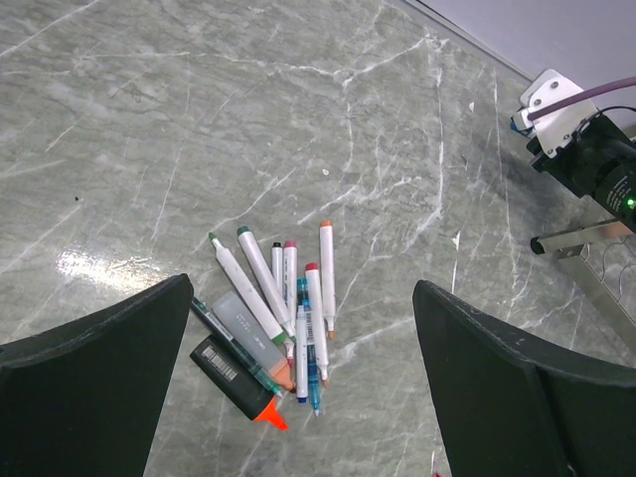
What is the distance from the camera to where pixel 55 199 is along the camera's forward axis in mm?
302

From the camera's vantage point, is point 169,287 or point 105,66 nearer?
point 169,287

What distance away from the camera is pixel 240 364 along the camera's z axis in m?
0.316

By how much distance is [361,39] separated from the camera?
1.538 feet

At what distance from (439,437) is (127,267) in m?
0.335

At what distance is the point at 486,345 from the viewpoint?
0.281 feet

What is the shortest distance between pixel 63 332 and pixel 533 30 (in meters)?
0.672

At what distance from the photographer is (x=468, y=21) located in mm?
557

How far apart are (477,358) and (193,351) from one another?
26.3cm

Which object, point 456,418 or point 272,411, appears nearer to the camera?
point 456,418

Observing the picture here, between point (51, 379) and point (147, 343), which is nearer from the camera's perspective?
point (51, 379)

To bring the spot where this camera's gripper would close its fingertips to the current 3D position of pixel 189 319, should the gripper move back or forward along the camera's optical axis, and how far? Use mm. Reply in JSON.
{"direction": "forward", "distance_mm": 173}

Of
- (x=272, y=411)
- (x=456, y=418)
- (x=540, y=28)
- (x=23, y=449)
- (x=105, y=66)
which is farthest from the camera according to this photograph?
(x=540, y=28)

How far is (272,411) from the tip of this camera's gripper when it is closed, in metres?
0.211

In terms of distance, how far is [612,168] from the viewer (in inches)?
14.68

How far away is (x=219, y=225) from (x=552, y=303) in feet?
1.398

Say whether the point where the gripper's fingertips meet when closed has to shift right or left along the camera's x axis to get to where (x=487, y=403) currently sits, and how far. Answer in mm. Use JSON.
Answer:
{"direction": "right", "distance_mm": 43}

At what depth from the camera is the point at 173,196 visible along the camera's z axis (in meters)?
0.339

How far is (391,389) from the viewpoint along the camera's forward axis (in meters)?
0.378

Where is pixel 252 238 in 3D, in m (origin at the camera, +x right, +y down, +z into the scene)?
(-0.057, -0.003, 0.347)

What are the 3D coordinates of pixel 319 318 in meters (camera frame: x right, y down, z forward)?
(0.003, 0.071, 0.355)

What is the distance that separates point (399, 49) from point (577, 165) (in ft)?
0.823

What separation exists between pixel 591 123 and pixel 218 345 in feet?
1.401

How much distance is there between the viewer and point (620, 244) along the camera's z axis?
22.86 inches

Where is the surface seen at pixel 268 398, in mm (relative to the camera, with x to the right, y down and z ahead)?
(-39, 128, 315)

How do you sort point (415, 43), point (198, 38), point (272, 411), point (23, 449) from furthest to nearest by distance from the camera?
point (415, 43), point (198, 38), point (272, 411), point (23, 449)

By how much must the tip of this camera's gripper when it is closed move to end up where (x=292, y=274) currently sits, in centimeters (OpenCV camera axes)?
(-1.6, 1.3, 20.6)
